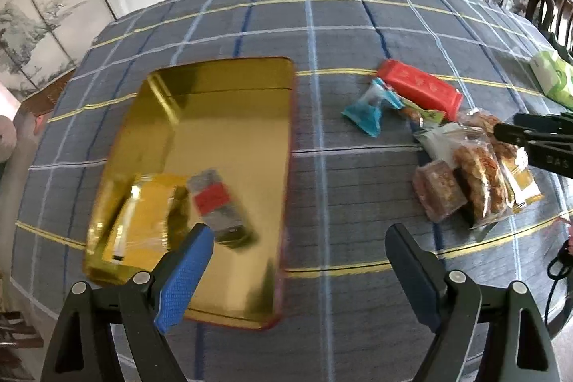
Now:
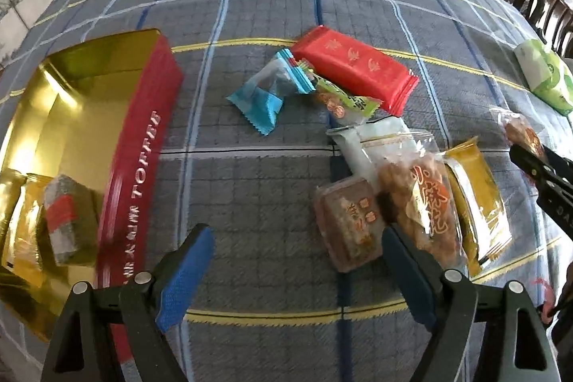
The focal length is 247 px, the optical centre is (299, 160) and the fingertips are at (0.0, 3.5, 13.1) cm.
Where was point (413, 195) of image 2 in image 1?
[476, 164]
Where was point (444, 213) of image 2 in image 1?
[495, 176]
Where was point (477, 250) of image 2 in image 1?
[514, 198]
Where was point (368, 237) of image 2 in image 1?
[452, 195]
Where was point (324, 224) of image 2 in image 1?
[423, 190]
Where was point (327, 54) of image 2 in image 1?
[402, 81]
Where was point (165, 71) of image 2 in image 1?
[295, 90]
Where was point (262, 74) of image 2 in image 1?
[368, 95]
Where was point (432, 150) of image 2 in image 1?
[484, 139]
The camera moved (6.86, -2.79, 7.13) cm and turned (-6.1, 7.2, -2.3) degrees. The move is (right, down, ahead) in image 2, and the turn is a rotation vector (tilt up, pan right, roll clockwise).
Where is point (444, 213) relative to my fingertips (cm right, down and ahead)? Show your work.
Same point in image 1: (495, 176)
Lens distortion: significant, but it mostly cancels in the depth
With the camera's turn undone = (495, 176) rotated by (6.1, -7.2, 2.3) degrees = (448, 156)
Parallax in y = 156 - 213 = -57 px
Pixels from centre = 156 - 160 = -4 px
Depth = (focal length * move down - pixels from centre * move ahead) / parallax = (247 * (-2.79) - (-4) * 7.13) / (-57) = (-689.13 - (-28.52)) / (-57) = -660.61 / (-57) = 11.6 cm
Right of the camera ~ 7.9 cm
Down from the camera ~ 2.9 cm
Offset = (right, down, depth) - fingertips = (7.9, 2.9, 11.6) - (0.0, 3.5, 13.1) = (7.9, -0.6, -1.5) cm
Between the fingers? no
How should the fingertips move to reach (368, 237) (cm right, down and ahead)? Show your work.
Same point in image 1: (452, 195)
Lens distortion: significant, but it mostly cancels in the depth
With the camera's turn undone = (452, 195) rotated by (6.1, -7.2, 2.3) degrees = (410, 172)
Parallax in y = 172 - 237 = -65 px
Pixels from centre = 172 - 160 = 12 px
Depth = (focal length * move down - pixels from centre * move ahead) / parallax = (247 * (-2.79) - 12 * 7.13) / (-65) = (-689.13 - 85.56) / (-65) = -774.69 / (-65) = 11.9 cm
Right of the camera ~ 3.6 cm
Down from the camera ~ 4.0 cm
Offset = (right, down, depth) - fingertips = (3.6, 4.0, 11.9) - (0.0, 3.5, 13.1) = (3.6, 0.5, -1.2) cm
Between the fingers? maybe
